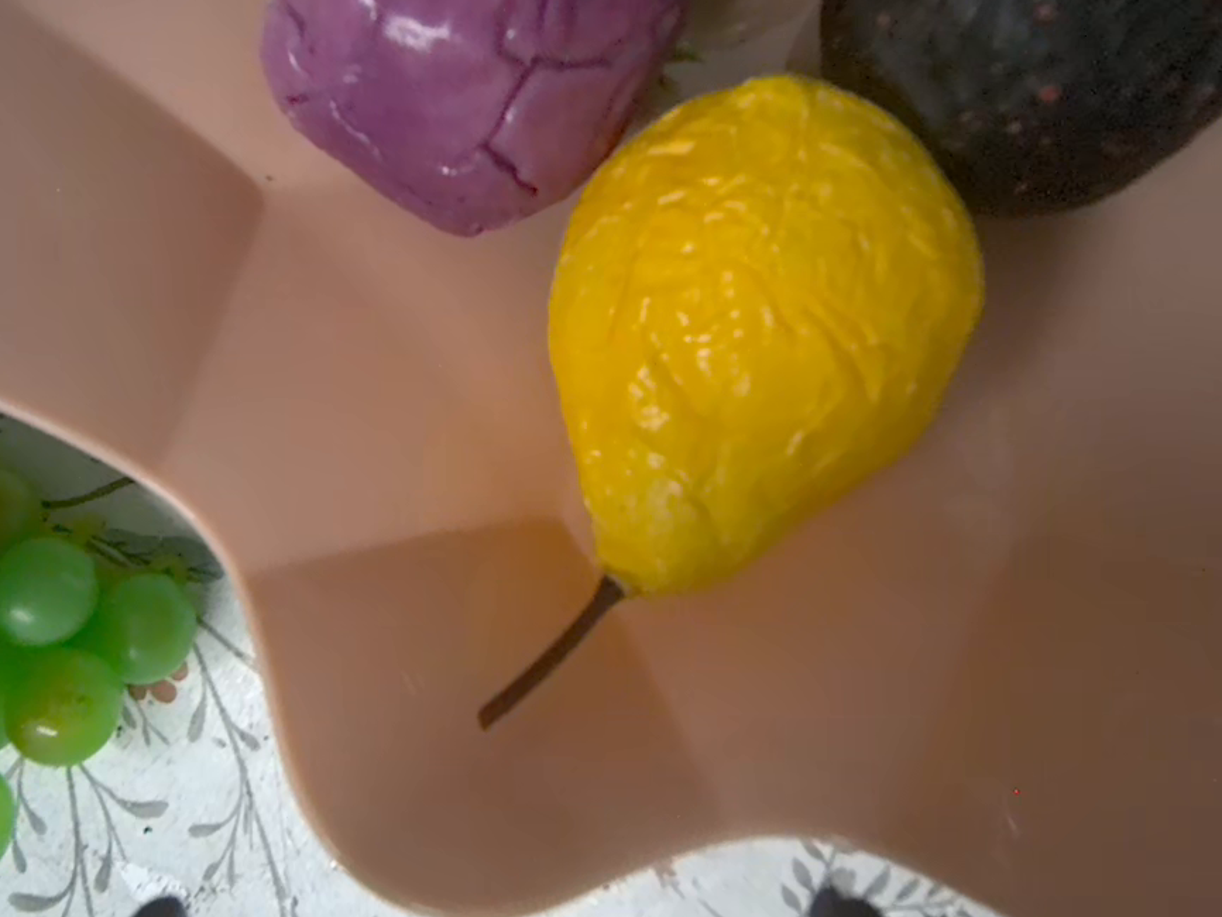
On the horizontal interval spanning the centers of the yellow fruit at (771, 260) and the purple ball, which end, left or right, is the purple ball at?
Left.

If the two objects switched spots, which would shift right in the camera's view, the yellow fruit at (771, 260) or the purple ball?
The purple ball.

